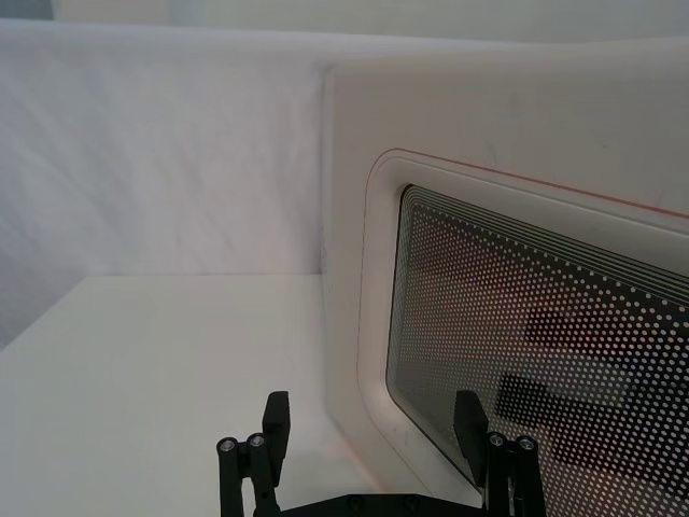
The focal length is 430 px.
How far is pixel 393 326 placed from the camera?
0.24 metres

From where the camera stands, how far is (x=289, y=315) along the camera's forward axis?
0.47 metres

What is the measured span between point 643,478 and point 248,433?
25.9 centimetres

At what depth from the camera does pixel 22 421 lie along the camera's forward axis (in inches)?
12.44

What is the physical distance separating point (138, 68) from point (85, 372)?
319 mm

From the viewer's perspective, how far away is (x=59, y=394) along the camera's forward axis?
344 mm

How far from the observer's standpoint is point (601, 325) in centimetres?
13.6

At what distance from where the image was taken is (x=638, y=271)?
0.12 meters

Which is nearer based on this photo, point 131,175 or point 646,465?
point 646,465

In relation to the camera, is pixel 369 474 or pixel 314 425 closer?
pixel 369 474

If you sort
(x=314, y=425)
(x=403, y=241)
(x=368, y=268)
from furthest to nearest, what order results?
(x=314, y=425) → (x=368, y=268) → (x=403, y=241)

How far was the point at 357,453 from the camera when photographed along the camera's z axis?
298 mm

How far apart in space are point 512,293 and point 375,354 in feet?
0.38

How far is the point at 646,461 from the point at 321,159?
45.5 centimetres

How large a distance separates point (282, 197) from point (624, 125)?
457 millimetres

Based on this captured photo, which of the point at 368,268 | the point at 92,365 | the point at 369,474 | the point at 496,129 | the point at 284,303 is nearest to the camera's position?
the point at 496,129

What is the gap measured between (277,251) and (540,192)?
45.7 centimetres

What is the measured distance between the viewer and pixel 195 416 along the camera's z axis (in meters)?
0.33

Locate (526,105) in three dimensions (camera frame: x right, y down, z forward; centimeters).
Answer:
(5.8, -5.0, 13.7)

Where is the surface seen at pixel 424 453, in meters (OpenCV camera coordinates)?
(0.041, 0.105, 0.228)

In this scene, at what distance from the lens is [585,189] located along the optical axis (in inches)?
4.93

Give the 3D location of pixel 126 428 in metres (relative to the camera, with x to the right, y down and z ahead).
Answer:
(-0.166, 0.127, 0.316)

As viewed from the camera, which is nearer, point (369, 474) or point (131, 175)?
point (369, 474)
